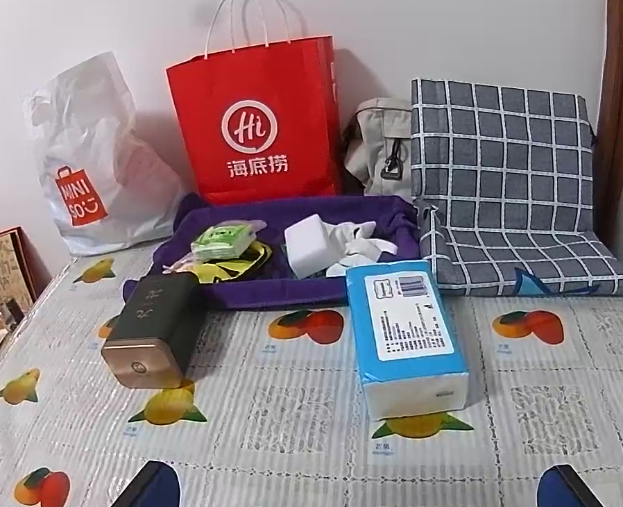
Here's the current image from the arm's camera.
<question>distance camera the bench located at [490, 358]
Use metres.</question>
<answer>0.390</answer>
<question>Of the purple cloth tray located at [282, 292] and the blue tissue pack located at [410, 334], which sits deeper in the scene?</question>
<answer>purple cloth tray</answer>
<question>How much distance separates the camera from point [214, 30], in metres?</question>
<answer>0.653</answer>
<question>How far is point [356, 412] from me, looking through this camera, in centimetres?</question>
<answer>36.4</answer>
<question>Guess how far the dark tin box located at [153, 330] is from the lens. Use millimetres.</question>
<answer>404</answer>
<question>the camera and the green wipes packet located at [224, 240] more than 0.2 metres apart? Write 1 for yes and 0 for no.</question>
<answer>1</answer>
